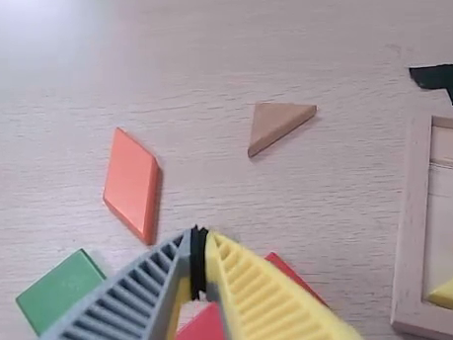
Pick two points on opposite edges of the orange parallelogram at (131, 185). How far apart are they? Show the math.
True size ≈ 2.9 cm
Edges: (105, 183), (161, 189)
Size in the image = √((161 - 105)² + (189 - 183)²) = 56 px
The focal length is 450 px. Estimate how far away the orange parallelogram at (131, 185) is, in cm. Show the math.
Depth = focal length · true size / size in the image = 450 · 2.9 / 56 = 23.3 cm
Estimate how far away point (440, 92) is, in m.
0.249
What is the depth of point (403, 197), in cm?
21.6
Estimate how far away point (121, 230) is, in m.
0.224
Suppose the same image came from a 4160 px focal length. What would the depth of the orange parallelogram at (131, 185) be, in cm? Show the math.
Depth = focal length · true size / size in the image = 4160 · 2.9 / 56 = 215.4 cm
